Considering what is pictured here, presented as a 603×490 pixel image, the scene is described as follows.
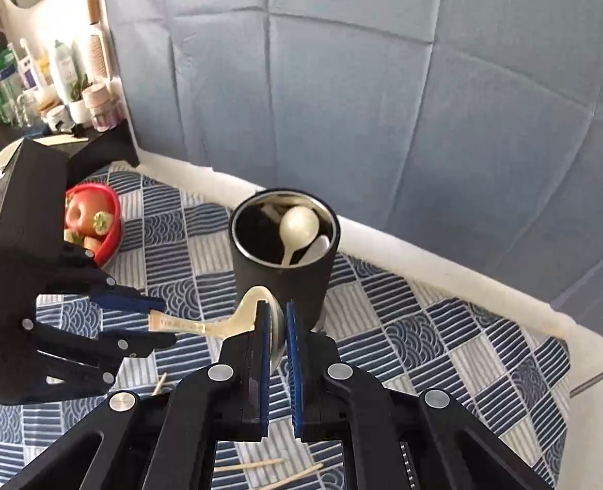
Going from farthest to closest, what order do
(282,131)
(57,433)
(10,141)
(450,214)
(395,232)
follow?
(10,141)
(395,232)
(282,131)
(450,214)
(57,433)

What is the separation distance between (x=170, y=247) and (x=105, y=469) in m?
0.460

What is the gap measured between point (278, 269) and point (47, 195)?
192mm

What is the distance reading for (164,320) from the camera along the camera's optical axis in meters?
0.201

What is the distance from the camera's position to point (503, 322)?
41.1 cm

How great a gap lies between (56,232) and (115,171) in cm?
58.6

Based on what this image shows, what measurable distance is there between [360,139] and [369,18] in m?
0.165

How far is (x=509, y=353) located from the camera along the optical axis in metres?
0.379

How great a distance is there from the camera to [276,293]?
0.962 feet

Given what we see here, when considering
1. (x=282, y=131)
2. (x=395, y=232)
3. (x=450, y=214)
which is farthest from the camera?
(x=395, y=232)

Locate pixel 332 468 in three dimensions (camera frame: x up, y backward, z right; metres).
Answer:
(-0.248, -0.288, 0.040)

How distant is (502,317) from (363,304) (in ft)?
0.783

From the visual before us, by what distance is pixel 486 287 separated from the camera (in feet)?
1.496

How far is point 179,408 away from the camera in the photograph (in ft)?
0.208

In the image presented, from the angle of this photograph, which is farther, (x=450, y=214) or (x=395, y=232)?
(x=395, y=232)

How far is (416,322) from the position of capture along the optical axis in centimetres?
41.8

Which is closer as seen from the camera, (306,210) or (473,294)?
(306,210)

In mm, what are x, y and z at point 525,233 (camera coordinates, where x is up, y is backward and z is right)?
(12, -373, 322)

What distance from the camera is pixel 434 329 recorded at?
409 mm

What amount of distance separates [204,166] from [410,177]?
0.394 metres

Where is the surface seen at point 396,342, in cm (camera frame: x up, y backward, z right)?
(-12.8, -39.6, 12.8)

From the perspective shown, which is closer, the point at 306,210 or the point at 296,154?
the point at 306,210

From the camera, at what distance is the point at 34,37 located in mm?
501
